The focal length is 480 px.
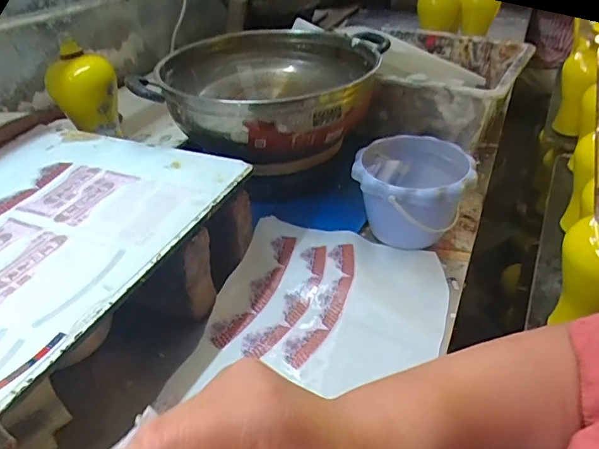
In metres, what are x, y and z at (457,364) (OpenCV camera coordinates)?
(0.099, 0.088, 0.304)

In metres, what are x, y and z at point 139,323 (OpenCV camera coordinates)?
(-0.188, 0.117, 0.572)

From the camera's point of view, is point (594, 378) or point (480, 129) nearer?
point (594, 378)

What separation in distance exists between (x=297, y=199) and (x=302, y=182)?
0.029m

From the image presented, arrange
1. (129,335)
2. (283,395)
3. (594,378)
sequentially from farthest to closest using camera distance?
(129,335) > (594,378) > (283,395)

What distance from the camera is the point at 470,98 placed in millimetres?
815

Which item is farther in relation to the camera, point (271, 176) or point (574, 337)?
point (271, 176)

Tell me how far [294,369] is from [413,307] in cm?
17.3

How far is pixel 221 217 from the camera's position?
569 mm

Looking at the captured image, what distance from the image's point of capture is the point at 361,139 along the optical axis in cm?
101.7

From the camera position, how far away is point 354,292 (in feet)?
1.967

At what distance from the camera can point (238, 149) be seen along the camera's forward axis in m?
0.670

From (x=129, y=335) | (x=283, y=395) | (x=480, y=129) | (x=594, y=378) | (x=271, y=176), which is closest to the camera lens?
(x=283, y=395)

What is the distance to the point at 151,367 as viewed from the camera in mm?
526

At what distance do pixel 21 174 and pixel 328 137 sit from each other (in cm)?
41.1

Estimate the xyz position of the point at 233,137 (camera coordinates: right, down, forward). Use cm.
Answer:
(-8.8, -11.6, 64.9)

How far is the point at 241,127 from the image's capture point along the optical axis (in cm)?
63.5

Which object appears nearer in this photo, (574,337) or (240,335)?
(574,337)

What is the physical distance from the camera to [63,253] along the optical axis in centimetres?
48.9

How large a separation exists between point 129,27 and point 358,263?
0.967m

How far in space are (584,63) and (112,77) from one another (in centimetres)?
90.4

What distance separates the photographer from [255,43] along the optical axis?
2.979 feet

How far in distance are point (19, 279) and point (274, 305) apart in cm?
28.0
